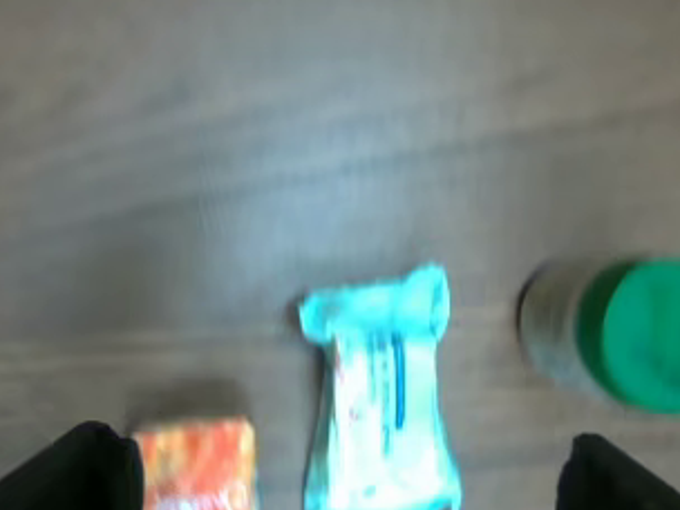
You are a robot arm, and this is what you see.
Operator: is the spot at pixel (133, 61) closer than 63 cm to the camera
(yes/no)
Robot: yes
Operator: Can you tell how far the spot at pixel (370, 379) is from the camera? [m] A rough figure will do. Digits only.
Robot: 0.33
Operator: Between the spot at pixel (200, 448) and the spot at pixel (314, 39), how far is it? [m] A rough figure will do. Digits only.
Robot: 0.20
